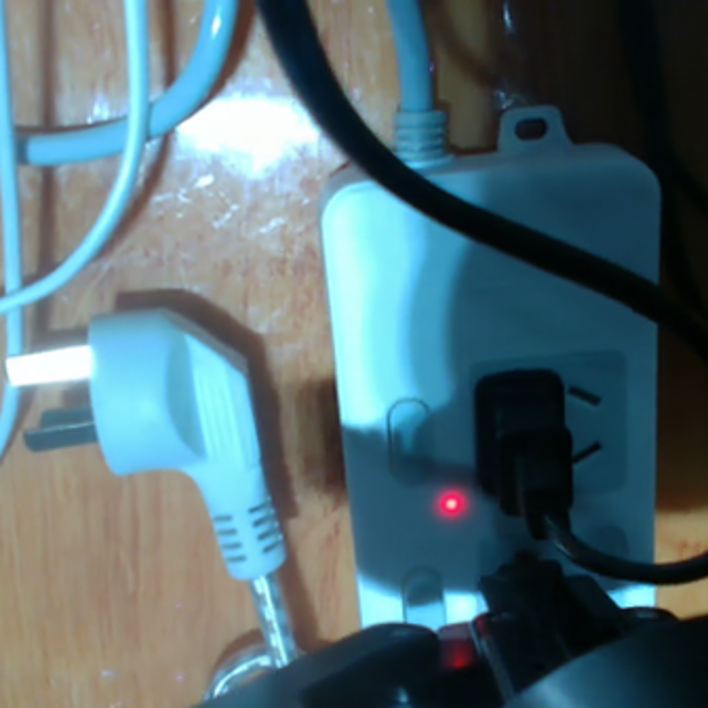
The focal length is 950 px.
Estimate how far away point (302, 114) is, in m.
0.216
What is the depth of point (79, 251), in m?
0.197
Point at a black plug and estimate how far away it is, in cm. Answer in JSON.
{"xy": [523, 441], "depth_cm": 19.5}
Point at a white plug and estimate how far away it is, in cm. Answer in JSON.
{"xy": [167, 420], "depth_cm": 20.3}
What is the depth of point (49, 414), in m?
0.218
